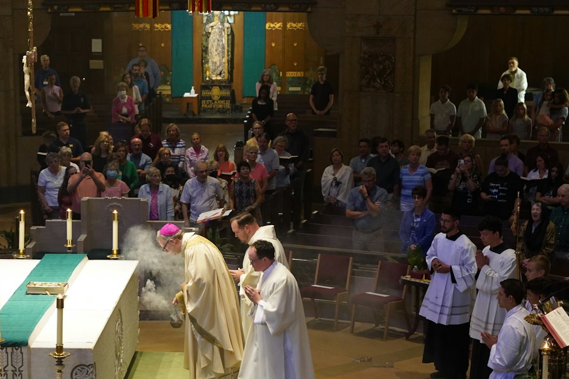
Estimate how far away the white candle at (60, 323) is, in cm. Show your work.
Edges: (60, 295), (60, 350)
Actual size ≈ 37.0 cm
Apparent size = 350 − 295 = 55 px
Focal length ≈ 1210 px
Depth = focal length × actual size ÷ apparent size = 1210 × 37.0 ÷ 55 = 814.0 cm
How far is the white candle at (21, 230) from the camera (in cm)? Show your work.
Edges: (22, 209), (21, 256)
Actual size ≈ 43.7 cm
Apparent size = √((22 − 21)² + (256 − 209)²) = 47 px
Depth = focal length × actual size ÷ apparent size = 1210 × 43.7 ÷ 47 = 1125.0 cm
